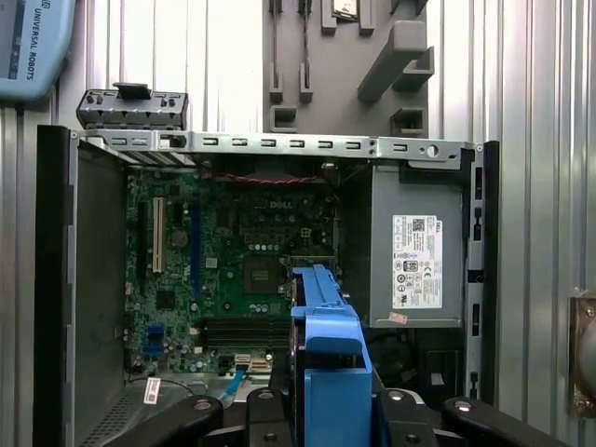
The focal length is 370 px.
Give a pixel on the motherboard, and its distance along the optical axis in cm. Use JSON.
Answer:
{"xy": [234, 262], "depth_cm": 43.3}

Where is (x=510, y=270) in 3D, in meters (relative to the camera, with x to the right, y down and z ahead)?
(0.276, 0.054, 0.474)

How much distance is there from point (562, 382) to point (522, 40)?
0.45 m

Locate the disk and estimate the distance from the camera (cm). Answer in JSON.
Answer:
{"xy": [326, 358], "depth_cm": 11.5}

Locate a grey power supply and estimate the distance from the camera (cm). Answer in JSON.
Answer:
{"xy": [414, 252], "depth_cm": 30.5}

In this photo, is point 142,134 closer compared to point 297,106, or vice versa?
point 142,134

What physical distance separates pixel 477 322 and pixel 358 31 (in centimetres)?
36.4

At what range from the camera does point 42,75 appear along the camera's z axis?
405 mm

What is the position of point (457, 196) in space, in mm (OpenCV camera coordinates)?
(133, -27, 307)

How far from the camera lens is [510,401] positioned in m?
0.47

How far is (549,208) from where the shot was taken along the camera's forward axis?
0.48m

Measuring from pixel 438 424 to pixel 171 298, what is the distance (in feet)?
1.22

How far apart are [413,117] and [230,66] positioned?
230 mm

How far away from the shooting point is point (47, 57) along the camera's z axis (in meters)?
0.41

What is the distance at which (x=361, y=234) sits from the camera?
1.105ft

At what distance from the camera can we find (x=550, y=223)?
0.48 m

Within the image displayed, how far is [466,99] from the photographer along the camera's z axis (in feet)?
1.54

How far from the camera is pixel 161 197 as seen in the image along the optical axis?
0.41 meters

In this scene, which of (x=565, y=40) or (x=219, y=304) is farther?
(x=565, y=40)

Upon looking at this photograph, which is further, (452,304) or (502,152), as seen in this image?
(502,152)
